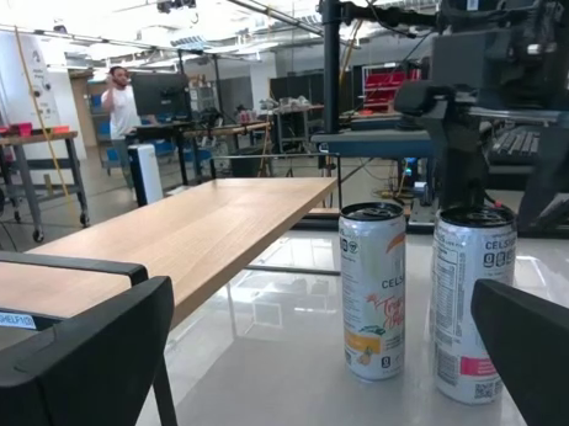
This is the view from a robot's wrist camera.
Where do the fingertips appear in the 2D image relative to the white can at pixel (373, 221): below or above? below
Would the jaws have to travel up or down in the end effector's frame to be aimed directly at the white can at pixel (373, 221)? down
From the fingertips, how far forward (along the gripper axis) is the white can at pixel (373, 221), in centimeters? 21.0
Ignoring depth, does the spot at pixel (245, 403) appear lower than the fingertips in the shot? yes
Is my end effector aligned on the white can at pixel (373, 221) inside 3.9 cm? no
